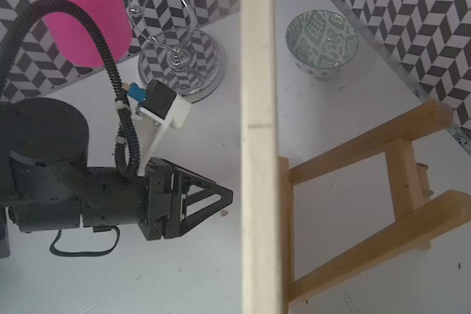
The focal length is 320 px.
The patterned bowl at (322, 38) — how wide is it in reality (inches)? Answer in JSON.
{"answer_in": 4.8}

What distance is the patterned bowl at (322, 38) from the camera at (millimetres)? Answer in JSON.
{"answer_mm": 582}

